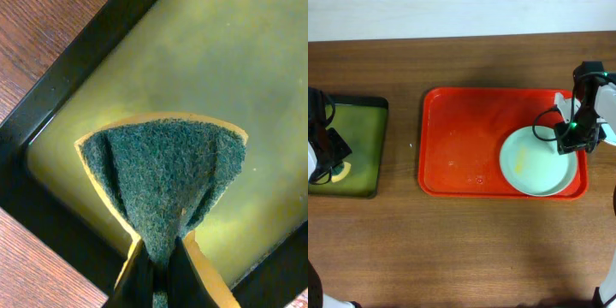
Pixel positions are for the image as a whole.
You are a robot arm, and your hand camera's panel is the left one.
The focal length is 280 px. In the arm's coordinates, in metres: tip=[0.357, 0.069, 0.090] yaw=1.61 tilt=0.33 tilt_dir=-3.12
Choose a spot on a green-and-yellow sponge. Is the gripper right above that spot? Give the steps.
Green-and-yellow sponge: at (162, 172)
Where the gripper would land: (161, 185)
Gap right in the image ~ 0.001 m
Gap up in the image ~ 0.029 m
Image right, in the arm's axes = (cos(yaw), sin(yaw)) = (cos(1.61), sin(1.61)) = (-0.039, 0.999)
Image up, in the arm's axes = (-sin(yaw), cos(yaw)) = (-0.999, -0.039)
Move = gap right * image right + gap up * image up = 0.001 * (-0.039, 0.999) + 0.029 * (-0.999, -0.039) = (-0.029, 0.000) m
New position = tip + move = (0.357, 0.069) + (-0.029, 0.000) = (0.328, 0.069) m
Distance to move = sqrt((-0.029)**2 + 0.000**2) = 0.029 m
Lined up (within 0.02 m)? 0.029 >= 0.02, so no
